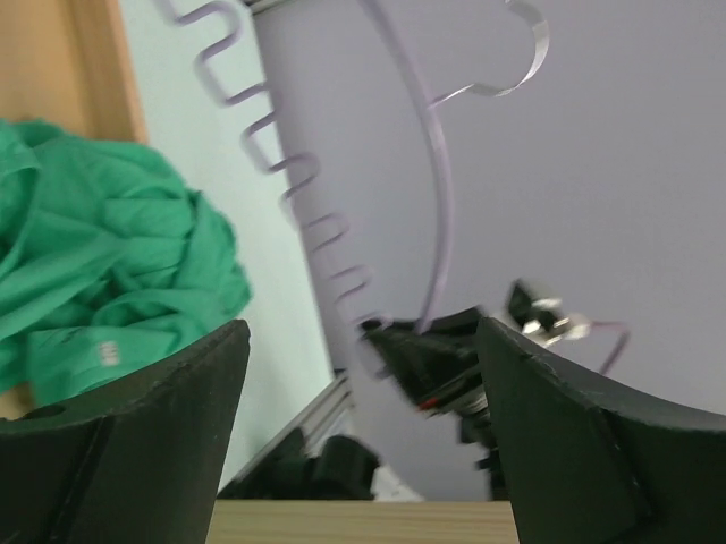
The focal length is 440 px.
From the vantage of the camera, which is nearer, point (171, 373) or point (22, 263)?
point (171, 373)

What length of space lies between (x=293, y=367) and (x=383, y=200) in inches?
13.41

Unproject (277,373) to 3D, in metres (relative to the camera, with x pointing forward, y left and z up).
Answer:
(0.679, 0.137, -0.150)

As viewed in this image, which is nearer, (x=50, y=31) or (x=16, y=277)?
(x=16, y=277)

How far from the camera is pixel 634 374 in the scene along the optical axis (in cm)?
72.9

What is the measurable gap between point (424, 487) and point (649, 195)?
675mm

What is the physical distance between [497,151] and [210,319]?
0.545 meters

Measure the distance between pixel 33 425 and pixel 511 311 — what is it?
399 mm

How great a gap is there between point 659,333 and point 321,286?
593mm

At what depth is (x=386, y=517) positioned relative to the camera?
10.71 inches

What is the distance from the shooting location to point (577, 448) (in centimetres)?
7.8

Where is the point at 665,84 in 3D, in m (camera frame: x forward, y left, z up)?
(0.655, -0.446, 0.286)

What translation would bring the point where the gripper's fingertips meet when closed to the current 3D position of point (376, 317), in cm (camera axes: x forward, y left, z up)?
(24.8, -1.0, -2.0)

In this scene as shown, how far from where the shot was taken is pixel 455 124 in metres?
0.759

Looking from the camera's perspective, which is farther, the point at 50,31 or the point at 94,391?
the point at 50,31

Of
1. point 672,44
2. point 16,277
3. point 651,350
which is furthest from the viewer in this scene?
point 651,350

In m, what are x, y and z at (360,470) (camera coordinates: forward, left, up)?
(0.552, 0.008, -0.244)

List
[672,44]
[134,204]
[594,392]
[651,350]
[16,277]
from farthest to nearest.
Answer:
[651,350] → [672,44] → [134,204] → [16,277] → [594,392]

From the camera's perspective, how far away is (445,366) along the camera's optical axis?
38.7cm

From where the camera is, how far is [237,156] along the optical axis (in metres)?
0.674

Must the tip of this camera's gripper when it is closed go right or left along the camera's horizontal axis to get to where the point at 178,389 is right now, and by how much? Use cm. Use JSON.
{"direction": "left", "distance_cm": 3.8}

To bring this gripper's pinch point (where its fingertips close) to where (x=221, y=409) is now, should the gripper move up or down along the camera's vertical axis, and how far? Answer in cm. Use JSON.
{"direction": "down", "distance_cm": 1.9}

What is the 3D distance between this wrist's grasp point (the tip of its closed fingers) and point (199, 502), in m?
0.069

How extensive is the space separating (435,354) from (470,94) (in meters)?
0.533

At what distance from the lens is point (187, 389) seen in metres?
0.099

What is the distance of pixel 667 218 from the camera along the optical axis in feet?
2.228

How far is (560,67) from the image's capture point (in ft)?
2.286
